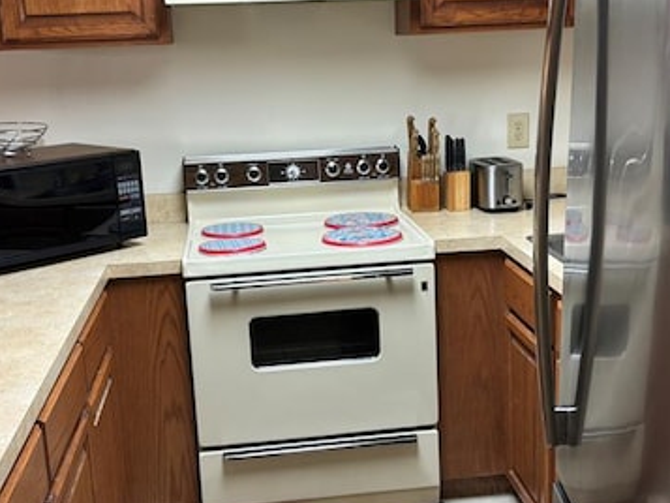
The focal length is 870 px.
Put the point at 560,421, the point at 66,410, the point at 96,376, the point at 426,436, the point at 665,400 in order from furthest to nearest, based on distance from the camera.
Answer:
the point at 426,436
the point at 96,376
the point at 66,410
the point at 560,421
the point at 665,400

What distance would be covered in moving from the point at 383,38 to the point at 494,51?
384 millimetres

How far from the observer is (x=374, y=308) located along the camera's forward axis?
247 centimetres

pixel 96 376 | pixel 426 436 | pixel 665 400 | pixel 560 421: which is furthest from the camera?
pixel 426 436

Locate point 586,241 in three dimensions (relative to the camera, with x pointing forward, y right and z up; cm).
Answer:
(122, 35, 1)

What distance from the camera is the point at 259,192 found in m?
2.86

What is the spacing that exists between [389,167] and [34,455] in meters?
1.69

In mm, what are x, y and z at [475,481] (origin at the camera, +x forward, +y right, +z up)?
(2716, 439, -716)

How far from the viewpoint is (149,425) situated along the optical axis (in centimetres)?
247

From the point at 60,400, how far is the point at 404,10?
1657 mm

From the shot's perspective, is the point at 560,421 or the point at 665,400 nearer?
the point at 665,400

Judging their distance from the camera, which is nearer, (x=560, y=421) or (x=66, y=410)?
(x=560, y=421)

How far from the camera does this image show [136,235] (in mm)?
2548

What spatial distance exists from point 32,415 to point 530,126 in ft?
6.88

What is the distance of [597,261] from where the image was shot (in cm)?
117

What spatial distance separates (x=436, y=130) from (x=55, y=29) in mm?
1234

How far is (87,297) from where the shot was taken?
2.08 meters

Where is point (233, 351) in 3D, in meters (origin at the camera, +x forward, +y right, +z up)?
(2.43, -0.28, -0.28)

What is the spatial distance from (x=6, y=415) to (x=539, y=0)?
6.58 ft

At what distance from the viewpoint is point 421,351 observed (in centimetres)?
250

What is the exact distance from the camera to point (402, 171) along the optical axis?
3001 millimetres

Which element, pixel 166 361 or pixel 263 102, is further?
pixel 263 102

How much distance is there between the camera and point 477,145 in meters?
3.03
